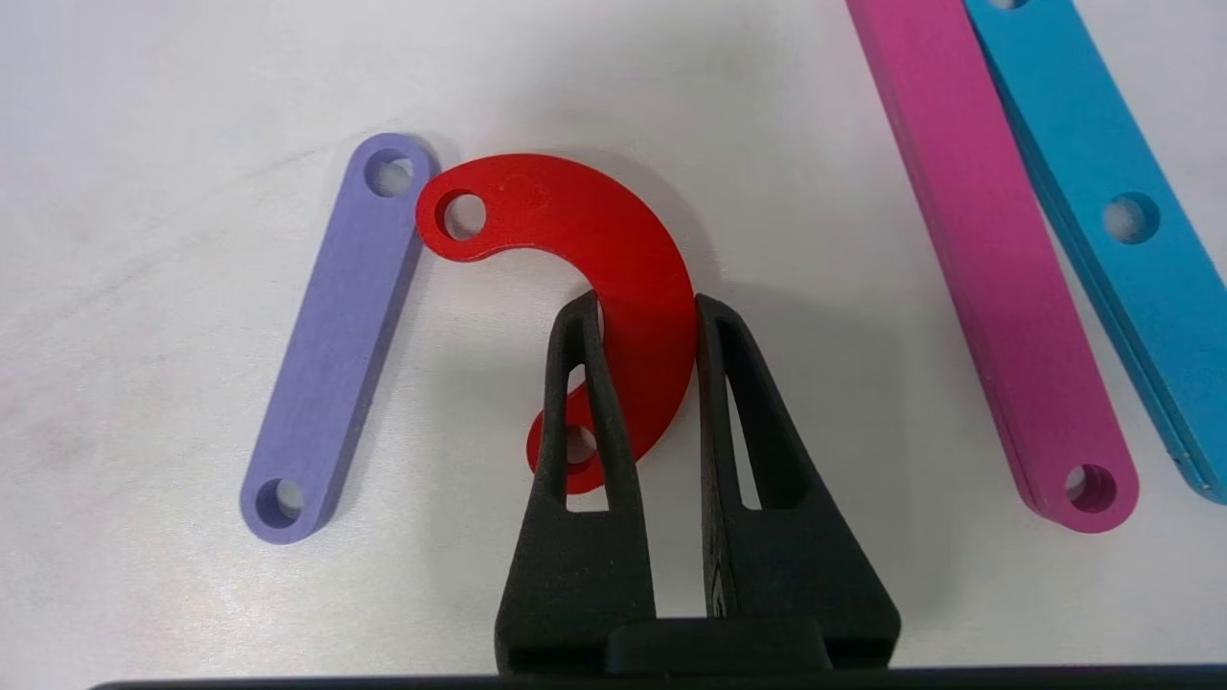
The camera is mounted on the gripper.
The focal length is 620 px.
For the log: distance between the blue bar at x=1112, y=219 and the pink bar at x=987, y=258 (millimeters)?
27
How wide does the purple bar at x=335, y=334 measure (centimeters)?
2
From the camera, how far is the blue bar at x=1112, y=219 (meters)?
0.12
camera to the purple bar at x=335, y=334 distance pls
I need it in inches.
5
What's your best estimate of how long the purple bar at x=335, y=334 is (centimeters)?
9
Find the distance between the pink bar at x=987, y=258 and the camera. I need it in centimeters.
12
